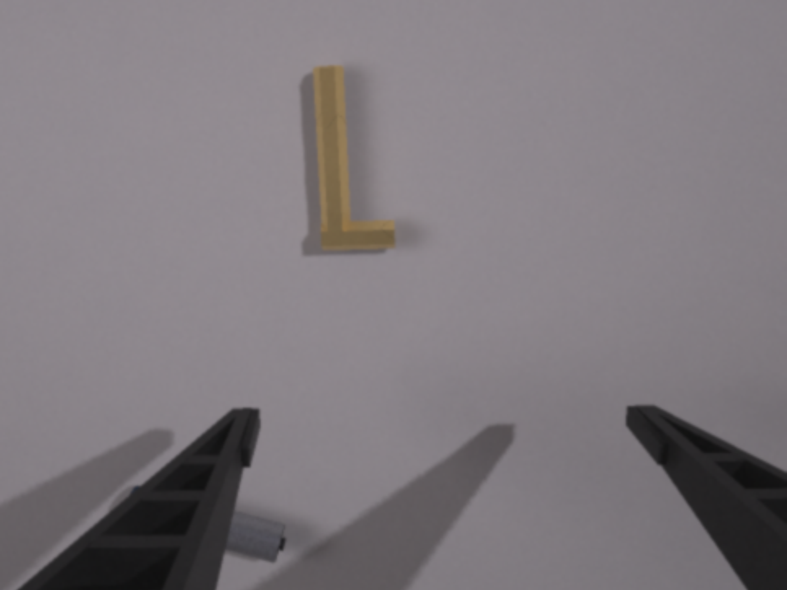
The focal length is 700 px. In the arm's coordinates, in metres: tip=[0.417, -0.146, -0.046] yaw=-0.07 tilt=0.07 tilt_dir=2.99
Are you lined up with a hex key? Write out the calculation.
Hex key: pixel (338, 171)
Where the gripper would land: (434, 359)
Gap right in the picture: about -0.024 m
Gap up in the picture: about 0.050 m
Picture right, in the arm's axes = (cos(yaw), sin(yaw)) = (cos(-0.07), sin(-0.07)) = (0.998, -0.070)
Picture up, in the arm's axes = (-sin(yaw), cos(yaw)) = (0.070, 0.998)
Move = gap right * picture right + gap up * picture up = -0.024 * (0.998, -0.070) + 0.050 * (0.070, 0.998) = (-0.020, 0.052) m
Target = tip + move = (0.417, -0.146) + (-0.020, 0.052) = (0.397, -0.094) m
Length of the move = sqrt((-0.020)^2 + 0.052^2) = 0.056 m
Lined up (within 0.02 m)? 0.056 >= 0.02, so no
